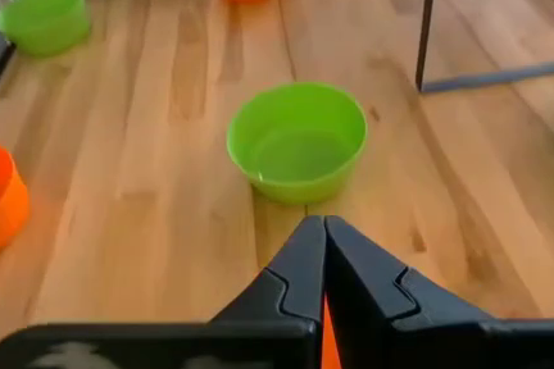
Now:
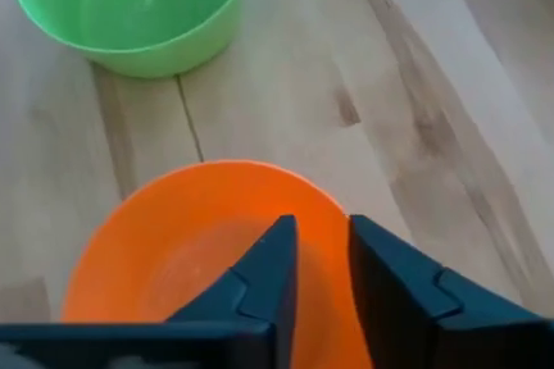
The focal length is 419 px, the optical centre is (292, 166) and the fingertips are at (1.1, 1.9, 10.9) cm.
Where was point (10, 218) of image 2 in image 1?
[187, 278]
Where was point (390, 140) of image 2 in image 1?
[447, 266]
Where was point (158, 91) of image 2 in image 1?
[291, 213]
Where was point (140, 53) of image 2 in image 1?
[283, 186]
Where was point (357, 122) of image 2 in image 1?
[424, 251]
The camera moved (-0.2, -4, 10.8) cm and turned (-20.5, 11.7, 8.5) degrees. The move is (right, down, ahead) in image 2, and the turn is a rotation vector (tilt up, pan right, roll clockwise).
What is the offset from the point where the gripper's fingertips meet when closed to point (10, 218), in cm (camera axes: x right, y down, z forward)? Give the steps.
Same point in image 1: (187, 278)
Lens distortion: small
Without the rotation = (187, 278) rotated by (20.5, -11.7, -8.5) degrees = (103, 149)
Shift in x = 103 - 10 = 93 px
Pixels from centre = 103 - 292 = -189 px
Depth = (focal length · move right - pixels from centre · move ahead) / shift = (419 · (-0.2) - (-189) · 10.8) / 93 = (-83.8 - (-2041.2)) / 93 = 1957.4 / 93 = 21.0 cm
Right of the camera ≈ -14.3 cm
Down from the camera ≈ 2.7 cm
Offset = (right, down, depth) - fingertips = (-14.3, 2.7, 21.0) - (1.1, 1.9, 10.9) = (-15.4, 0.8, 10.1) cm
Between the fingers? no
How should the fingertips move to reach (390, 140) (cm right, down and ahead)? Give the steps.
Same point in image 1: (447, 266)
Lens distortion: small
Without the rotation = (447, 266) rotated by (20.5, -11.7, -8.5) degrees = (355, 96)
Shift in y = 96 - 140 = -44 px
Pixels from centre = 96 - 166 = -70 px
Depth = (focal length · move down - pixels from centre · move ahead) / shift = (419 · (-4) - (-70) · 10.8) / (-44) = (-1676 - (-756)) / (-44) = -920 / (-44) = 20.9 cm
Right of the camera = (x - centre x) · depth / focal length = (390 - 292) · 20.9 / 419 = 4.9 cm
Down from the camera = (y - centre y) · depth / focal length = (140 - 166) · 20.9 / 419 = -1.3 cm
Offset = (right, down, depth) - fingertips = (4.9, -1.3, 20.9) - (1.1, 1.9, 10.9) = (3.8, -3.2, 10.0) cm
Between the fingers? no
